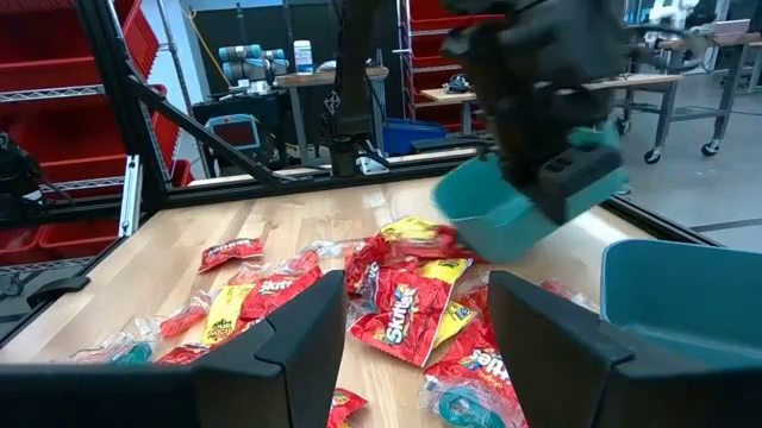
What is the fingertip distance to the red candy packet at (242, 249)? about 44.7 cm
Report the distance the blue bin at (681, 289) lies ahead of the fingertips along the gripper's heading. about 16.1 cm
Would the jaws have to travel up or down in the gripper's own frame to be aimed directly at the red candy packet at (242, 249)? down
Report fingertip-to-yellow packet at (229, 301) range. about 33.1 cm
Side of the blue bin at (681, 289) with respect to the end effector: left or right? right
